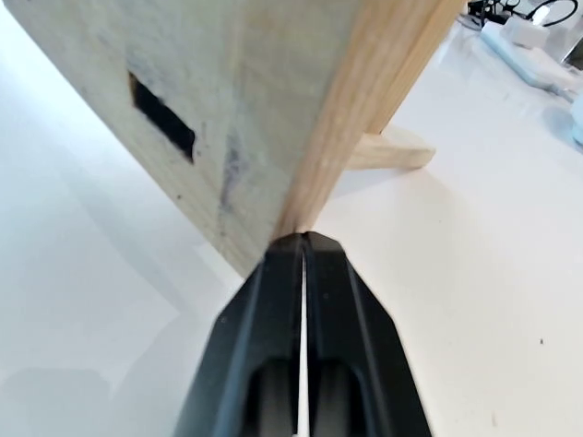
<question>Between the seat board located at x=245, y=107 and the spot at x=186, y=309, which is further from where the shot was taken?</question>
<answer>The spot at x=186, y=309 is more distant.</answer>
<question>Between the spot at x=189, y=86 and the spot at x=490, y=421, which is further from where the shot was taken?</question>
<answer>The spot at x=490, y=421 is more distant.</answer>
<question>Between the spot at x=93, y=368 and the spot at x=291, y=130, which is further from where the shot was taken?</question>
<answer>The spot at x=93, y=368 is more distant.</answer>
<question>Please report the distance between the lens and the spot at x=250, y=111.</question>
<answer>It's 2.9 inches away.</answer>
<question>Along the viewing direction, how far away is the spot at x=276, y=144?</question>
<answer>I'd estimate 2.9 inches.</answer>
